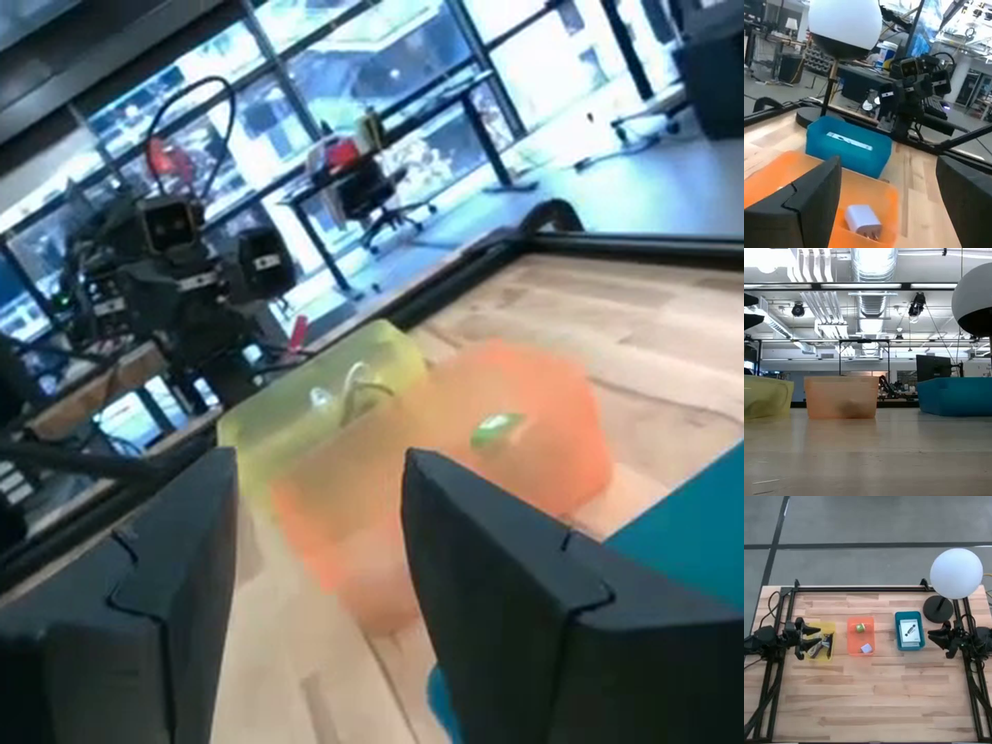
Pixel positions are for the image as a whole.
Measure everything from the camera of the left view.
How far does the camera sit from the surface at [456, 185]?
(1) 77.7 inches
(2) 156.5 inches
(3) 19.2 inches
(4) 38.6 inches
2
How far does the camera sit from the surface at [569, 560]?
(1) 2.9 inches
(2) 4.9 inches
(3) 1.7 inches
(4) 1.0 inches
1
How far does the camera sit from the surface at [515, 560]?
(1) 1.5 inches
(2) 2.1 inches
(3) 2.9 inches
3
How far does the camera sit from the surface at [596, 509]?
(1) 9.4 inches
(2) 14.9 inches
2
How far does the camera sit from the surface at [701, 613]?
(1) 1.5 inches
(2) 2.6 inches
2
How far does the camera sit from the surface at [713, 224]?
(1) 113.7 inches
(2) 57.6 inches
1
